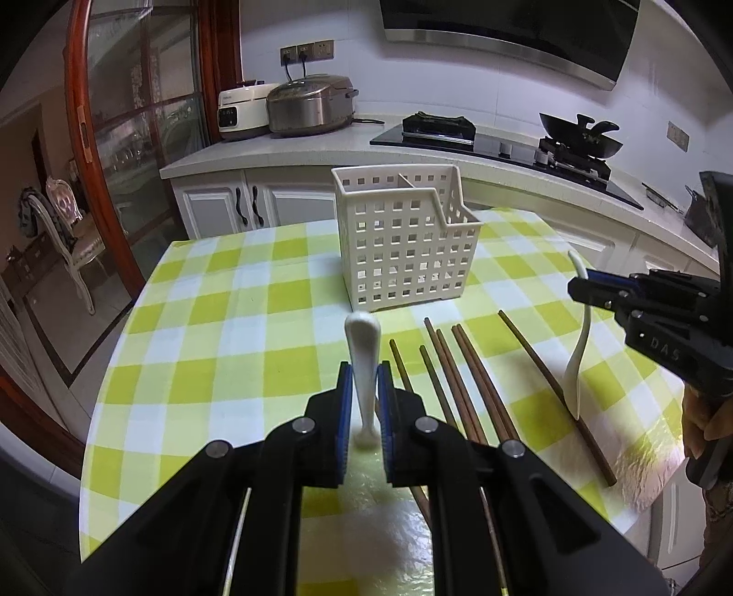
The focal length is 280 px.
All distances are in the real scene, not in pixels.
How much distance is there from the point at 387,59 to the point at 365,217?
106.6 centimetres

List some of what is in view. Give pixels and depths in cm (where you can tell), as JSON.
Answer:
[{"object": "white spoon", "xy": [364, 367]}, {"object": "checked table", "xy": [220, 321], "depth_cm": 31.9}]

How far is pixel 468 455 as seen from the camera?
0.061 meters

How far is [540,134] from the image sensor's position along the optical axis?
32.98 inches

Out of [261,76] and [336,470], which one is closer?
[336,470]

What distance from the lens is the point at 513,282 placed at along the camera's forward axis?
1.215 feet

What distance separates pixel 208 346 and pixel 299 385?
127 mm

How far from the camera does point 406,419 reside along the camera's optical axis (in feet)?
0.265

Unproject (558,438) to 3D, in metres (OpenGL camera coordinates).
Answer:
(0.184, -0.130, -0.200)

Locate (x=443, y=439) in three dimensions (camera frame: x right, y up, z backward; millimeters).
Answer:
(21, -37, -68)

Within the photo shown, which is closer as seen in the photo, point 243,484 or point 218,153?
point 243,484

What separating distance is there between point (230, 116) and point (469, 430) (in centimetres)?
117.3

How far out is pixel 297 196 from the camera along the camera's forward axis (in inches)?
28.75

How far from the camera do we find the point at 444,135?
69.2 centimetres

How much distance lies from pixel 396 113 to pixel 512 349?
42.62 inches

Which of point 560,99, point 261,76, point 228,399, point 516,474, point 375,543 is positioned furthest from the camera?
point 261,76

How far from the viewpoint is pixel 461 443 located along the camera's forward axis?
0.066 meters

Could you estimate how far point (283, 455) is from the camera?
0.202 feet
